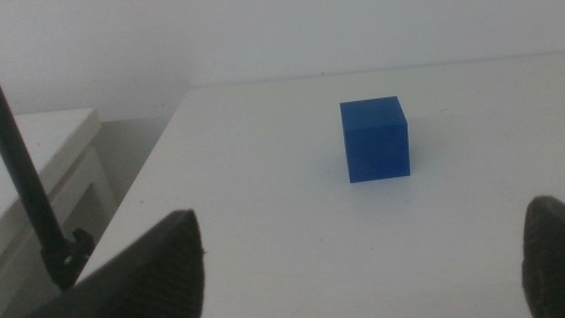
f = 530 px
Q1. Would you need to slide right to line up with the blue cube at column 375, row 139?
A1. yes

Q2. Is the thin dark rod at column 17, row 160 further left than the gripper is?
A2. yes

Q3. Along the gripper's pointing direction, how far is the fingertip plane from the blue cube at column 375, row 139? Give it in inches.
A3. 11.1 inches

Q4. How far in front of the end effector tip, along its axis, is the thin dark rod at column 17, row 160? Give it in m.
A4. 0.266 metres

